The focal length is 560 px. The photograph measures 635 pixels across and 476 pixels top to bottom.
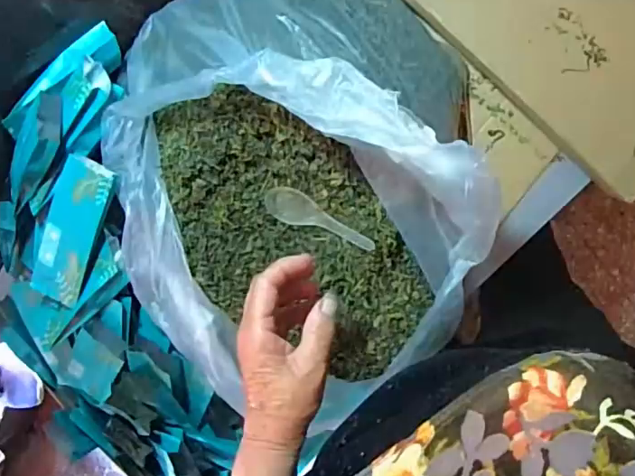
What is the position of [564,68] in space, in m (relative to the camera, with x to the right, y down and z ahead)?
(0.248, -0.182, 0.520)

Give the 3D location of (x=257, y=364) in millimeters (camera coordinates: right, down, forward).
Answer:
(-44, 84, 375)

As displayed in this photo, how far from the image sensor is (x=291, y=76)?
0.38 metres

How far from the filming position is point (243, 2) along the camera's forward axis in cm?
48.0

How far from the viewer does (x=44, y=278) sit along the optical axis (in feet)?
1.66

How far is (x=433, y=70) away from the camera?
490mm

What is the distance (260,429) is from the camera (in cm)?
37.0

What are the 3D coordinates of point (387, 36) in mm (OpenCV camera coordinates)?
(55, -183, 482)

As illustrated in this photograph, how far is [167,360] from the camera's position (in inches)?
21.24

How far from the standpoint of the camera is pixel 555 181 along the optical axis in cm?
53.7

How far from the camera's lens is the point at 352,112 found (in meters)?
0.37

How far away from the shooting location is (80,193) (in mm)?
475
